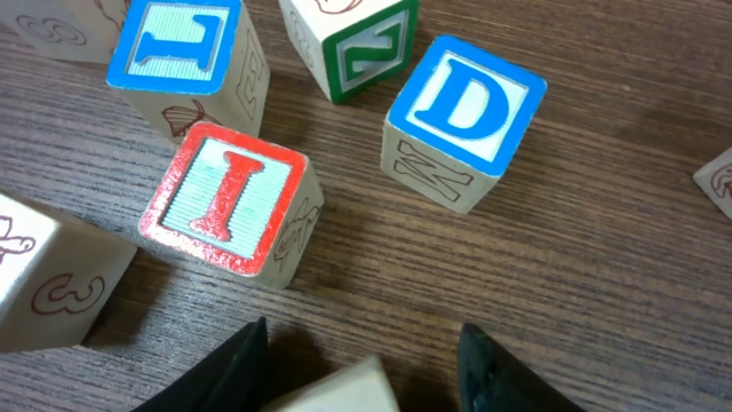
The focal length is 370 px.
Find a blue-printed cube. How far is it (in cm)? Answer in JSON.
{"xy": [466, 104], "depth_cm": 9.1}
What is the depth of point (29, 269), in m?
0.079
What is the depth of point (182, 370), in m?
0.102
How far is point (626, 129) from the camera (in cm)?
12.3
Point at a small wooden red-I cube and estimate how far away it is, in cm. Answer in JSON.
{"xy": [232, 212], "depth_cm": 8.4}
